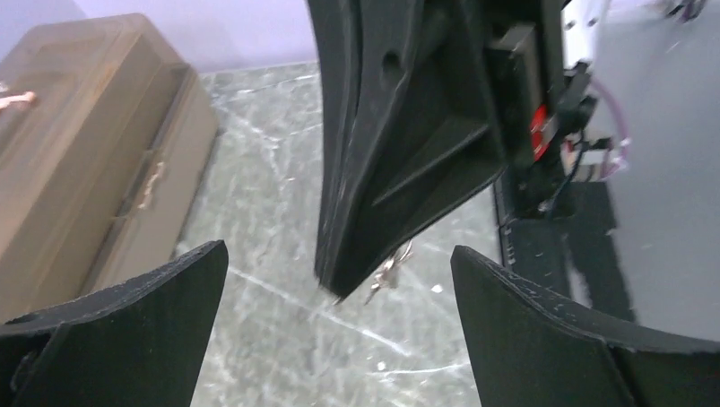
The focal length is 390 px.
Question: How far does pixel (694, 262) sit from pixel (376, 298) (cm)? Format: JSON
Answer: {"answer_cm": 34.3}

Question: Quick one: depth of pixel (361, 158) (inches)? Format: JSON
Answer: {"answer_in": 4.7}

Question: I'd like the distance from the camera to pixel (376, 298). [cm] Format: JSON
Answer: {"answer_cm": 45.7}

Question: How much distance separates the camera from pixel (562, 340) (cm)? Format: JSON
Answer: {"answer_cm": 7.0}

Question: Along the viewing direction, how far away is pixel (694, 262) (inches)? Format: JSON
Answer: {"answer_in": 16.2}

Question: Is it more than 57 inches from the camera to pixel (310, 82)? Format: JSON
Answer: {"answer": false}

